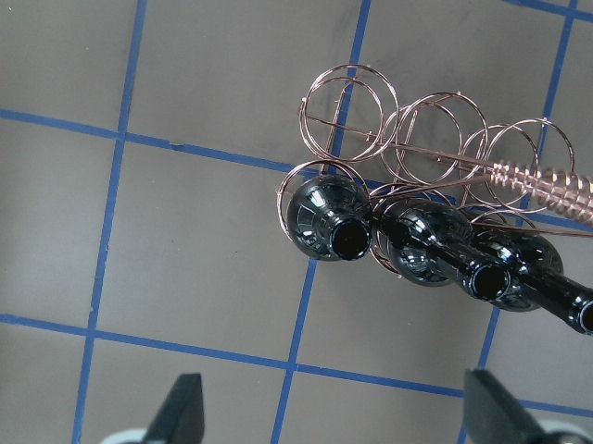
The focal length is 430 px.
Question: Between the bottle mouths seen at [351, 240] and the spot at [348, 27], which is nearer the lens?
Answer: The bottle mouths seen at [351, 240]

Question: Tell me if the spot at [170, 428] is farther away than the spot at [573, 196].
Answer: No

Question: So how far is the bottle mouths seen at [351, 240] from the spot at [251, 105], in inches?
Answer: About 11.2 in

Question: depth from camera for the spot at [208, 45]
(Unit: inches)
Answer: About 18.7 in

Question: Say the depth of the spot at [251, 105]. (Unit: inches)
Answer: About 19.1 in

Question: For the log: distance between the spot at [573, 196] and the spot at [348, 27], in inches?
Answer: About 14.1 in

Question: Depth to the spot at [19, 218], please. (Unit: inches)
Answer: About 19.3 in

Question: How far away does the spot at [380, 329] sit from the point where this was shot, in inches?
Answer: About 20.8 in

